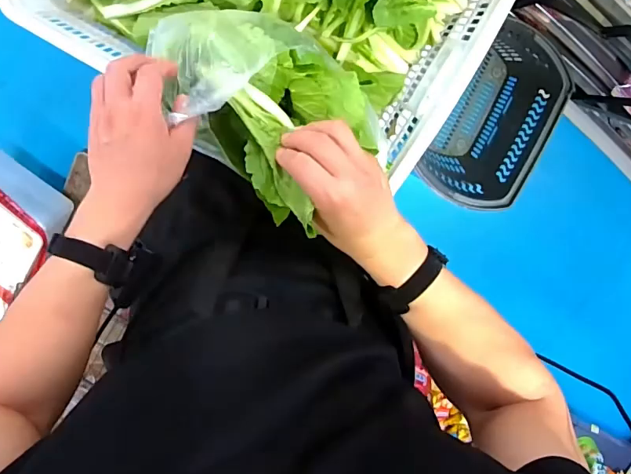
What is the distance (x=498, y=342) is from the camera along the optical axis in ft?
1.47

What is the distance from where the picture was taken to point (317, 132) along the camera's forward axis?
0.44 m

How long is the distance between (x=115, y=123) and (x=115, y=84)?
0.04 m

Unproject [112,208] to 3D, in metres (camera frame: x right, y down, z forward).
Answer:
(-0.179, -0.023, 0.400)

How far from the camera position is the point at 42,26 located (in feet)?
1.67

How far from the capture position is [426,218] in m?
1.23

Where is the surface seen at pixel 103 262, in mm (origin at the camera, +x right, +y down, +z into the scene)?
(-187, 26, 401)

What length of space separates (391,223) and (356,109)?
0.440 feet

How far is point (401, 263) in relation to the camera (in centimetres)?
47.5

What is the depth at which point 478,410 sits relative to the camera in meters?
0.46

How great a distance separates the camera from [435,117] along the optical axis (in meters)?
0.60

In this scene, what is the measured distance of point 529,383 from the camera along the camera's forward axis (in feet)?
1.41

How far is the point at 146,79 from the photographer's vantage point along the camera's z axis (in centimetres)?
40.7

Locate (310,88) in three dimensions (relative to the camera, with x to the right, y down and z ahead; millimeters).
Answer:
(-2, -151, 480)
